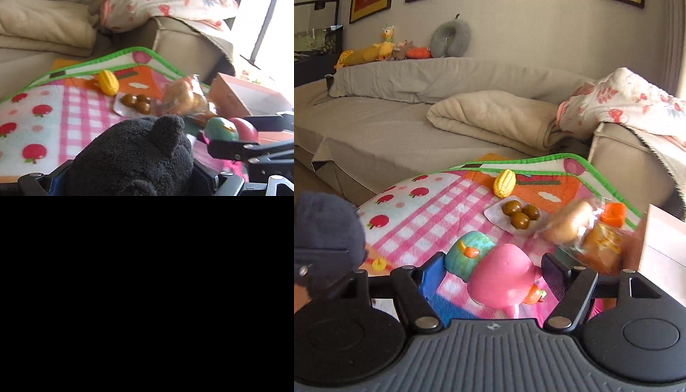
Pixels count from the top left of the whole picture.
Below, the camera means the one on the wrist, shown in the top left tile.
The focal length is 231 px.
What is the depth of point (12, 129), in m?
0.277
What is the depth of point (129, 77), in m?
0.481
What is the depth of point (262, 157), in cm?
14.1
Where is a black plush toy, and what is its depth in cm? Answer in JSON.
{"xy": [133, 165], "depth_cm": 9.7}
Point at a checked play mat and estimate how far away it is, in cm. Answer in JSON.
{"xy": [74, 119], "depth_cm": 31.6}
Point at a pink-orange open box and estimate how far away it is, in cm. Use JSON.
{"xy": [246, 94], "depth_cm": 48.4}
